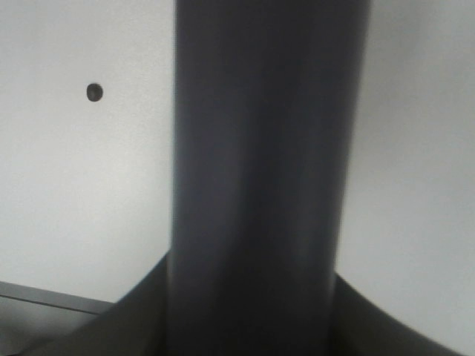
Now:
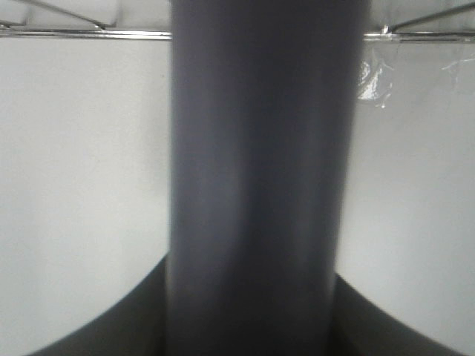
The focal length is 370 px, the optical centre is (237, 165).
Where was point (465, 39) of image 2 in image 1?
out of view
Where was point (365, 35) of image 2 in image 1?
out of view
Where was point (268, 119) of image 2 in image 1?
moved
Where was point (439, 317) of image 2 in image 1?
out of view
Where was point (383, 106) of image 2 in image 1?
out of view
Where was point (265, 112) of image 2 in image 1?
moved
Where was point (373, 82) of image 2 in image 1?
out of view
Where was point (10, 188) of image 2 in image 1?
out of view
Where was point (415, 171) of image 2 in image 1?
out of view
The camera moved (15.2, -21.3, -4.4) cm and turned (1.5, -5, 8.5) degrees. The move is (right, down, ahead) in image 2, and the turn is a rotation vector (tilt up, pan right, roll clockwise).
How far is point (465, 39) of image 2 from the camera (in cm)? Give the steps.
Same point in image 1: out of view, so can't triangulate
Depth ≈ 15.5 cm
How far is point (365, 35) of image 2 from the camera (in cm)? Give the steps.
Same point in image 1: out of view, so can't triangulate
Depth ≈ 15.5 cm
